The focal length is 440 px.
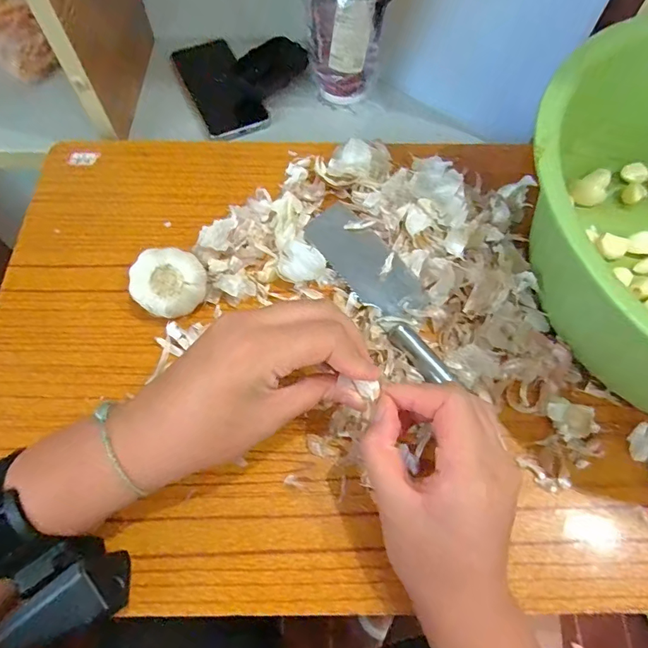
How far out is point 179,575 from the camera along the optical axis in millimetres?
287

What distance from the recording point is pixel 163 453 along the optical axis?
0.796ft

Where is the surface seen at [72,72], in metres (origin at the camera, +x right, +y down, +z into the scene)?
(-0.228, -0.228, 0.402)

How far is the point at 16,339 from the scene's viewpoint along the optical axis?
0.353 meters

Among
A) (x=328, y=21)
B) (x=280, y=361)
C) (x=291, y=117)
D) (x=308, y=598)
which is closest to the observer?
(x=280, y=361)

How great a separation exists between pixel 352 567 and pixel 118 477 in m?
0.160

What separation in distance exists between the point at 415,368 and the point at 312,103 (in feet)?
1.175

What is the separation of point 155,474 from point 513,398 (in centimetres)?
25.3

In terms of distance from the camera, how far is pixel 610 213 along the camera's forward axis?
1.345ft

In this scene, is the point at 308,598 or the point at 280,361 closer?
the point at 280,361

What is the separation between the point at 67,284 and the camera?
37.3 cm

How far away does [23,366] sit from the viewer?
0.348 m

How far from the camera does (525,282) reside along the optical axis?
0.339m

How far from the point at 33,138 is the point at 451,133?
0.522 meters

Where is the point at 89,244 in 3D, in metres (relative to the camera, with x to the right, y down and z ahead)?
(-0.208, -0.070, 0.393)

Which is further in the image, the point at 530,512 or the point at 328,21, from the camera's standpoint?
the point at 328,21

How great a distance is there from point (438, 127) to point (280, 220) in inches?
10.16

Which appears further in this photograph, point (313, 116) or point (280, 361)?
point (313, 116)

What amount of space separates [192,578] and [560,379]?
11.65 inches

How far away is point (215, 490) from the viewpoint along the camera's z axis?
31.0 cm

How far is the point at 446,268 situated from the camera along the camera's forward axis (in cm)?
35.7

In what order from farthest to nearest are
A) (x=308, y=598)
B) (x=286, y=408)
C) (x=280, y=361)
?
(x=308, y=598), (x=286, y=408), (x=280, y=361)

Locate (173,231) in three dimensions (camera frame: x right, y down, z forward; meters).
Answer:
(-0.136, -0.084, 0.402)
